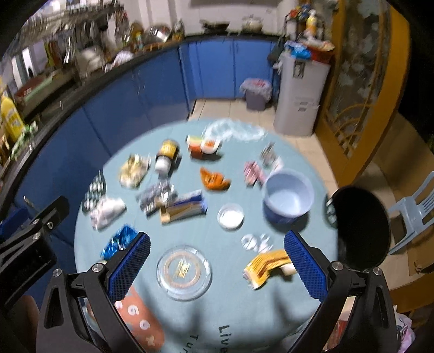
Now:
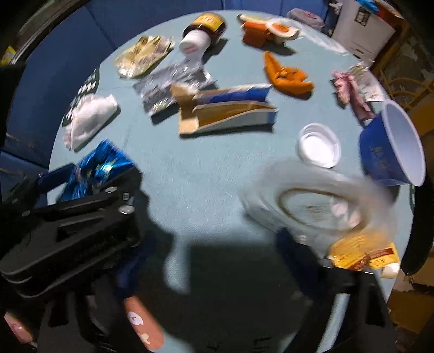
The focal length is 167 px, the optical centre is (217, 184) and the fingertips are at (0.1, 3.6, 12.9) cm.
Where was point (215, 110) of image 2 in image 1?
[176, 209]
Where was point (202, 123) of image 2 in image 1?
[171, 216]
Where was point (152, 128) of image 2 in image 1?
[146, 220]
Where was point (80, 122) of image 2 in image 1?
[104, 215]
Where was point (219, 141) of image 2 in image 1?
[180, 224]
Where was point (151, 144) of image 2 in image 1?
[148, 229]
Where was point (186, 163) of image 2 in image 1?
[166, 237]
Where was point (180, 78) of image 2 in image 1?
[157, 193]
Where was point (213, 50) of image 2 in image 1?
[174, 167]
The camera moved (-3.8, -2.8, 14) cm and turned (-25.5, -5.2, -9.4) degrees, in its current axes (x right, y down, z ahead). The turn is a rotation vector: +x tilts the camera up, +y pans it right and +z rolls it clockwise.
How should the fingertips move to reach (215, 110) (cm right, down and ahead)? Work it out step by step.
Match in image 1: (176, 209)
Lens distortion: too large to triangulate
Estimated depth ≈ 11.3 cm
Right of the camera ≈ -0.1 cm
Down from the camera ≈ -5.3 cm
Offset = (right, down, depth) - fingertips = (-0.1, -5.3, 11.3) - (0.1, 3.6, 12.9) = (-0.2, -8.9, -1.6) cm
Between the fingers? no
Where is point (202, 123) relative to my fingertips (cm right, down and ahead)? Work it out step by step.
Match in image 1: (171, 216)
Lens distortion: too large to triangulate
Estimated depth ≈ 12.1 cm
Right of the camera ≈ -1.1 cm
Down from the camera ≈ -4.7 cm
Offset = (right, down, depth) - fingertips = (-1.1, -4.7, 12.1) - (0.1, 3.6, 12.9) = (-1.2, -8.3, -0.8) cm
Between the fingers? no
